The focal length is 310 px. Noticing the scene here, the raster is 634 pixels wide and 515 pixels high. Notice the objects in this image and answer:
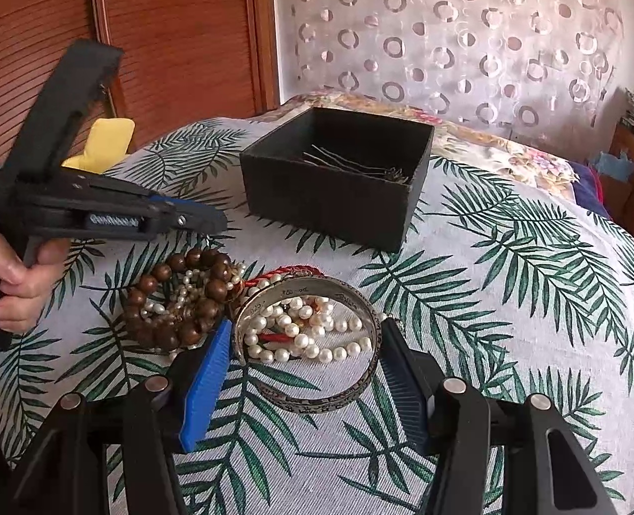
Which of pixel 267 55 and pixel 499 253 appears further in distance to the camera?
pixel 267 55

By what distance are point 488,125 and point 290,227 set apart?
1.99 metres

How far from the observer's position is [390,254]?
214mm

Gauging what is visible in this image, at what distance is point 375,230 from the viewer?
8.05 inches

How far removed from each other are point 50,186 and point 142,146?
0.93 m

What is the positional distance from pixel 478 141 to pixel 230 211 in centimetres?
117.5

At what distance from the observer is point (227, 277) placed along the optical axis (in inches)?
7.09

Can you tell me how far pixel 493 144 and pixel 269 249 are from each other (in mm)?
1219

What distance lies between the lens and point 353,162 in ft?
0.98

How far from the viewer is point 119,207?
128 mm

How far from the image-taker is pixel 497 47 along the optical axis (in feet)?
4.21

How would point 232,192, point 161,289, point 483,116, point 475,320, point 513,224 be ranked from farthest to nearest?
point 483,116 → point 232,192 → point 513,224 → point 161,289 → point 475,320

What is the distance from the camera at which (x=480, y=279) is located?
7.59 inches

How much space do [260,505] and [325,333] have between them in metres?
0.10

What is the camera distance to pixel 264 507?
0.10 m

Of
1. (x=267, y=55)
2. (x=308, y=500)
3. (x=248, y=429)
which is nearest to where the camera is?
(x=308, y=500)

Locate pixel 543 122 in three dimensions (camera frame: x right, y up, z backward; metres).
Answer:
(1.447, 0.831, -1.414)

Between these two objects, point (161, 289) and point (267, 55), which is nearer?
point (161, 289)

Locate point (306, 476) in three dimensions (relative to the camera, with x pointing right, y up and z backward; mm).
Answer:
(-4, -99, -113)

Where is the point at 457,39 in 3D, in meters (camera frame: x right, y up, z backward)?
(0.875, 1.313, -1.379)

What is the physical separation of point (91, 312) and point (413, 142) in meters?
0.30

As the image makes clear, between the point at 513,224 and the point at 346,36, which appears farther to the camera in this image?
the point at 346,36

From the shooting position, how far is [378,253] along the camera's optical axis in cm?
21.4
